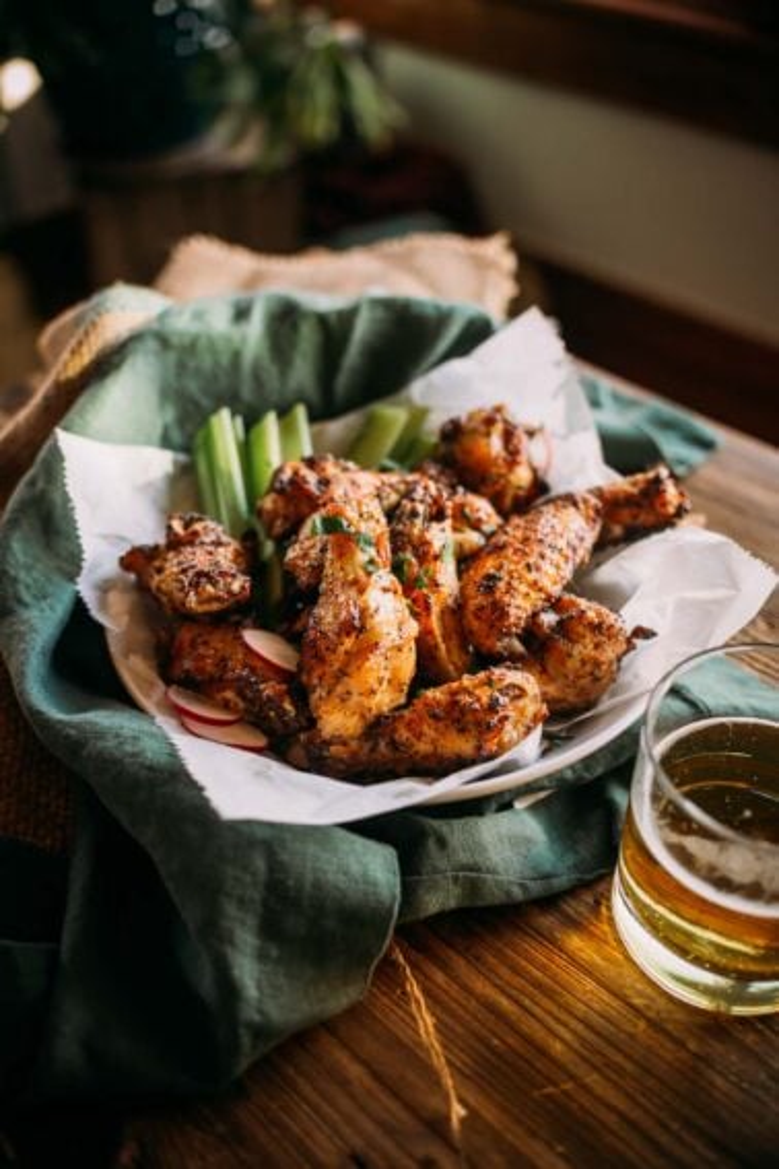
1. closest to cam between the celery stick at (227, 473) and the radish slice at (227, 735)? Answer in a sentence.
Measured from the camera, the closer of the celery stick at (227, 473) and the radish slice at (227, 735) is the radish slice.
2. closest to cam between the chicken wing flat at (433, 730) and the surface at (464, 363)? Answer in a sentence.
Measured from the camera, the closer of the chicken wing flat at (433, 730) and the surface at (464, 363) is the chicken wing flat at (433, 730).
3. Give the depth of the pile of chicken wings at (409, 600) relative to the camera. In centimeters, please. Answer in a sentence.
The pile of chicken wings at (409, 600) is at a depth of 68.3cm.
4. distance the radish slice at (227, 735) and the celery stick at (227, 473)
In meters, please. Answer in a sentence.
A string stretched from the radish slice at (227, 735) to the celery stick at (227, 473) would measure 0.159m.
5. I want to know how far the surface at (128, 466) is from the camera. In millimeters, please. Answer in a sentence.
The range from the camera to the surface at (128, 466) is 774mm.
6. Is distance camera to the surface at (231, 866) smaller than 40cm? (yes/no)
No
